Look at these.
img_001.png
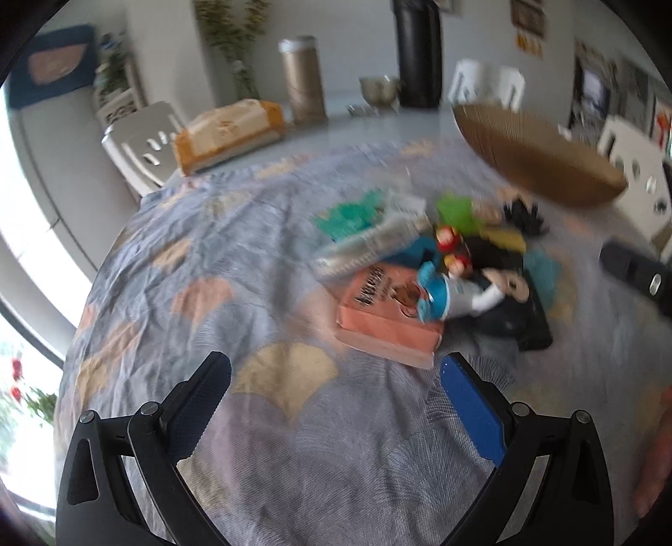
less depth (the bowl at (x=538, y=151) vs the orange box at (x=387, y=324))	The orange box.
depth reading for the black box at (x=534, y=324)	11.7 cm.
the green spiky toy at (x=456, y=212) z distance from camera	15.4 cm.
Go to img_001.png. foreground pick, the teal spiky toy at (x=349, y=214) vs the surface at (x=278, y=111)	The teal spiky toy at (x=349, y=214).
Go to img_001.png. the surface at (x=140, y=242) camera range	23.9 cm.
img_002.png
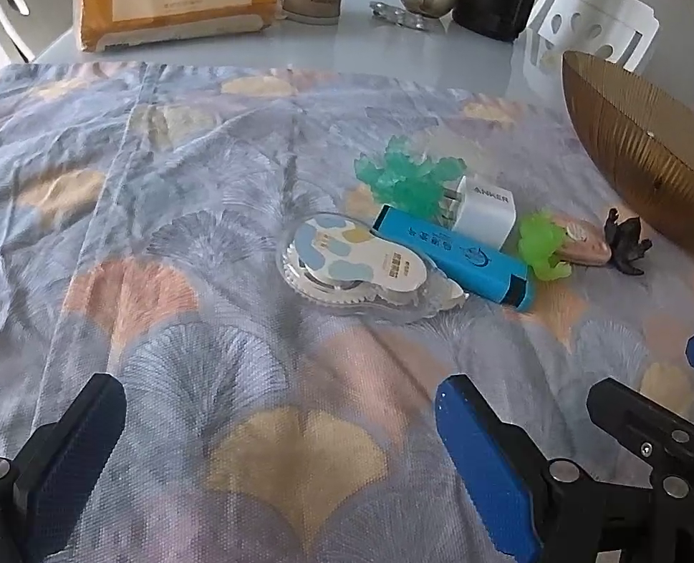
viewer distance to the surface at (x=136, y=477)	11.3 cm.
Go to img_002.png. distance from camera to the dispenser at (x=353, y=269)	17.1 cm.
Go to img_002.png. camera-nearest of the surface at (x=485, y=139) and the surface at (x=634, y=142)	The surface at (x=634, y=142).
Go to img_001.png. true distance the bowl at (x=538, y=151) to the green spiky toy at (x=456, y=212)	12.0 cm.
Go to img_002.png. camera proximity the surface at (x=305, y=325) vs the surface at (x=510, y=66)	The surface at (x=305, y=325).
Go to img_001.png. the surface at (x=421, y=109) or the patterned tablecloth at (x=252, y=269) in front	The patterned tablecloth at (x=252, y=269).
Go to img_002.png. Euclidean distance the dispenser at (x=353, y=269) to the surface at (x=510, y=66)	45.9 cm.
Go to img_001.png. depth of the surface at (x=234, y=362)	13.6 cm.
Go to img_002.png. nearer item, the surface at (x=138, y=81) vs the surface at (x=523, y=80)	The surface at (x=138, y=81).
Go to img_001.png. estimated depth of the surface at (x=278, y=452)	10.2 cm.
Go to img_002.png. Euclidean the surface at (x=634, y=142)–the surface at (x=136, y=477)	31.1 cm.
